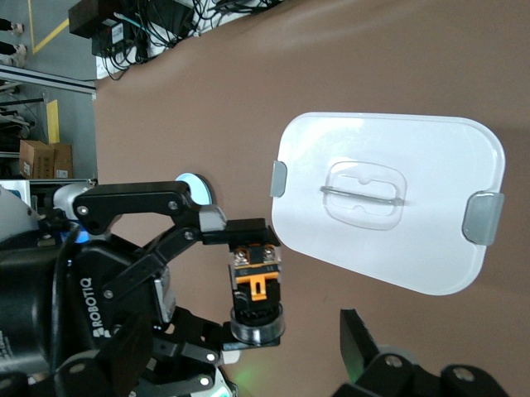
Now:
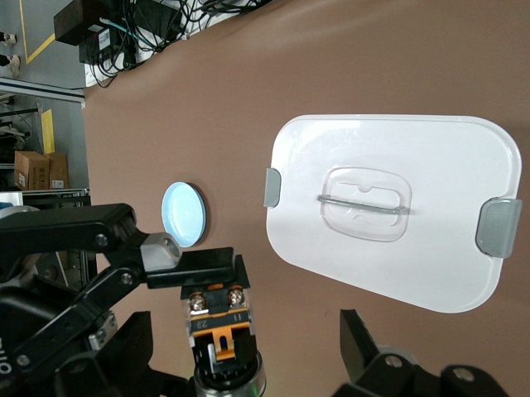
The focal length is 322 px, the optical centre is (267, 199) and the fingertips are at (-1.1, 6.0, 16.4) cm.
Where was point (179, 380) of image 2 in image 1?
[215, 325]
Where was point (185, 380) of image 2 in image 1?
[219, 325]
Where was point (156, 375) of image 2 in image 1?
[197, 319]
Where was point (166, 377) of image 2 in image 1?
[205, 322]
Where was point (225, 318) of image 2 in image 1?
[260, 268]
